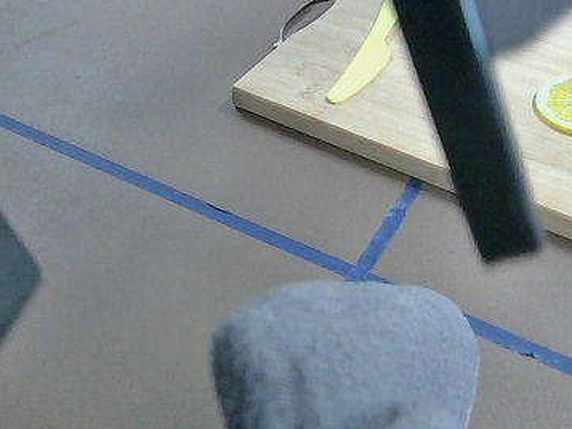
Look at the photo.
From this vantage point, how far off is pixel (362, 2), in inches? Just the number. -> 22.9
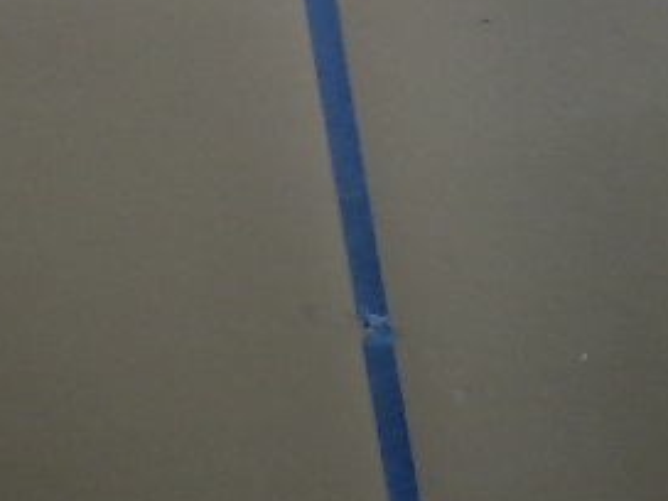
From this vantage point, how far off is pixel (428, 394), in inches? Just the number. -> 14.2
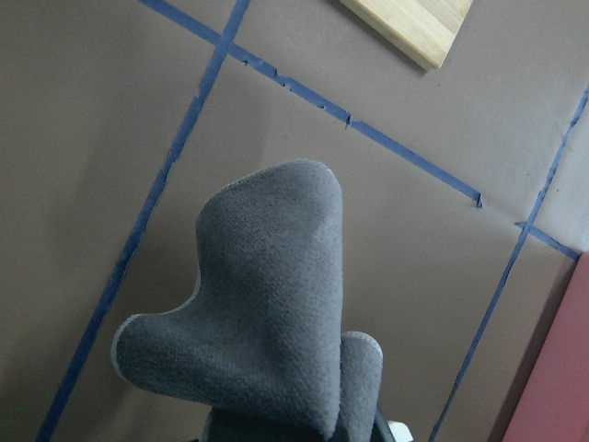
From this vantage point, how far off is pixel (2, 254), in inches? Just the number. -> 11.9
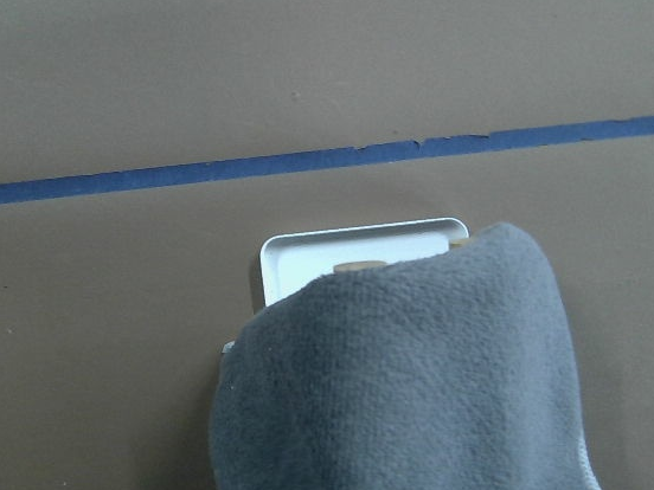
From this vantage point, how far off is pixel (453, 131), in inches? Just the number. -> 11.3
